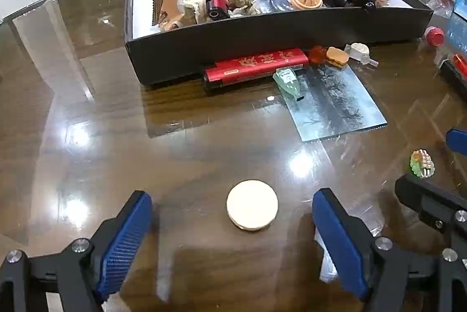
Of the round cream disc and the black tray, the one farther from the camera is the black tray.
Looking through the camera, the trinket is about 5 inches away.
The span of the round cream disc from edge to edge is 1 inch.
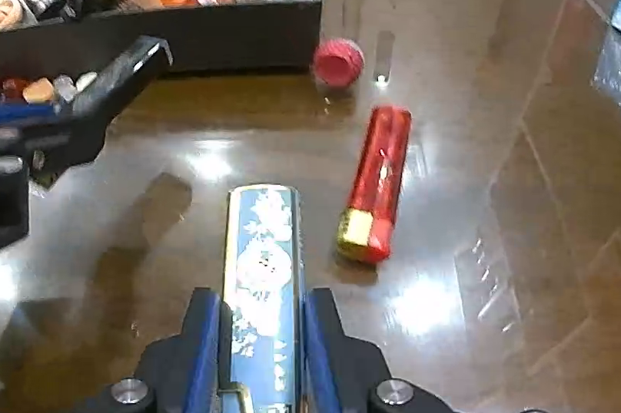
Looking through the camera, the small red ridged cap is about 9 inches away.
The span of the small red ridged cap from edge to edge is 1 inch.
